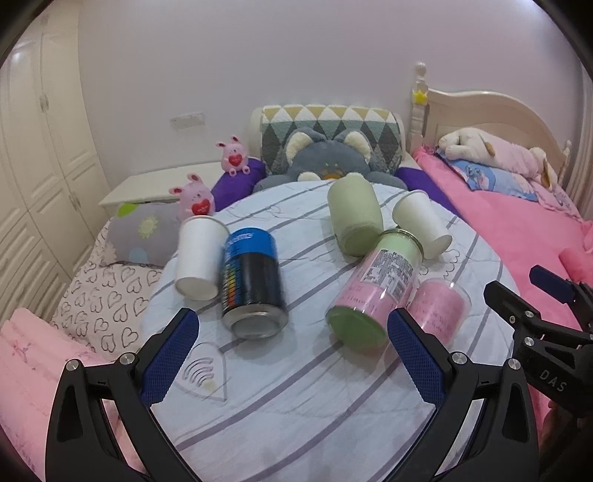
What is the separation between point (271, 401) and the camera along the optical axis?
170 millimetres

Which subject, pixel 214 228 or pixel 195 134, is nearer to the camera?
pixel 214 228

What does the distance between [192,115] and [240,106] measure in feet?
0.999

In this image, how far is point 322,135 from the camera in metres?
0.876

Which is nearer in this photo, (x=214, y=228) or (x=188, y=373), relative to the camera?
(x=188, y=373)

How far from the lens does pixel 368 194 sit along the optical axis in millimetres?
307

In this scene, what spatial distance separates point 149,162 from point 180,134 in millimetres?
357

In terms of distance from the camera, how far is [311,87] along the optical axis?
0.956m

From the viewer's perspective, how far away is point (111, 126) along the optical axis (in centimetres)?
109.7

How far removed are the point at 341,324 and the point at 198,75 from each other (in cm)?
134.7

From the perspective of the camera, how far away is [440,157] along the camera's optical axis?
986 millimetres

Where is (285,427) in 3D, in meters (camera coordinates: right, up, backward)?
(-0.005, -0.158, -0.150)

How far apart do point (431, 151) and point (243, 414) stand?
135.8 cm

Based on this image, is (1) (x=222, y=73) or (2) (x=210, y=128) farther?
(2) (x=210, y=128)

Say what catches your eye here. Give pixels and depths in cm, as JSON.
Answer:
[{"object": "pink cup", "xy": [439, 309], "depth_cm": 17.2}, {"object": "green cup", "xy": [353, 219], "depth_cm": 28.1}, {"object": "striped cloth", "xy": [296, 400], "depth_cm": 17.0}, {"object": "white paper cup", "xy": [198, 255], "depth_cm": 24.2}]

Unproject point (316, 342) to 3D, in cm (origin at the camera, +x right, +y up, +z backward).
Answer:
(2.5, -10.0, -21.6)

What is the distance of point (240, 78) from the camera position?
37.12 inches

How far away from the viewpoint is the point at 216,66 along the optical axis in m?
0.889
